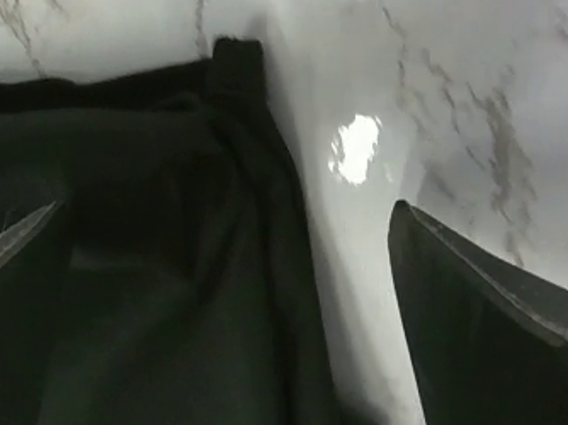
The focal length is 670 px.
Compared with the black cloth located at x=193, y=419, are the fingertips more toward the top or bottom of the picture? top
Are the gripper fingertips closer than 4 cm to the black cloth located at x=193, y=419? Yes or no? no
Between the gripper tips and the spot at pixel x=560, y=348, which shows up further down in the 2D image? the spot at pixel x=560, y=348
